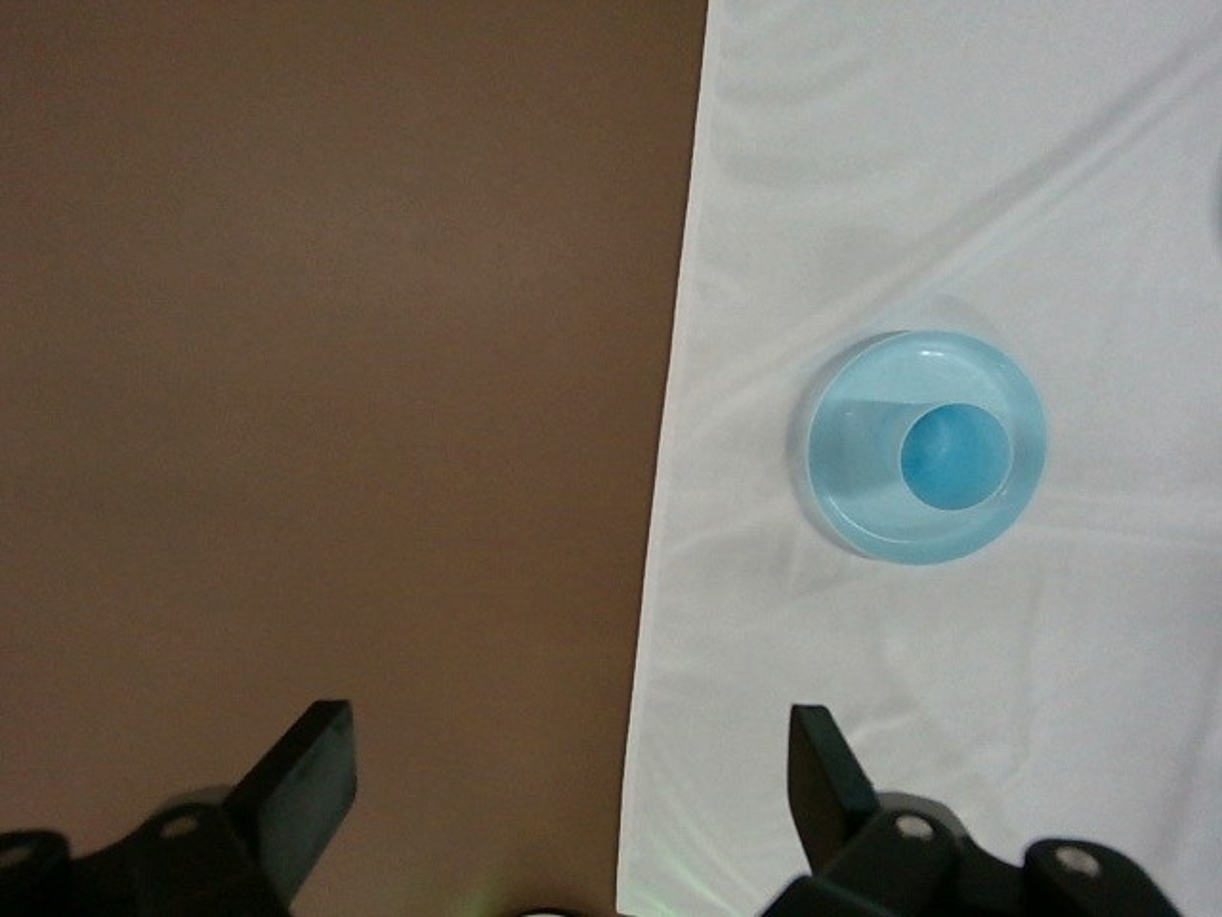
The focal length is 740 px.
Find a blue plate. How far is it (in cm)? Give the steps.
Location: (913, 371)
Edge pixels: (808, 447), (1045, 447)
Apparent span = 1045 − 808 = 237 px
Physical span ≈ 18.6 cm
Depth = focal length × physical span / apparent span = 740 × 18.6 / 237 = 58.1 cm
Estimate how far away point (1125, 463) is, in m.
0.58
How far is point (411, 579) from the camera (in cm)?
62.3
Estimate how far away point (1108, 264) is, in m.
0.56
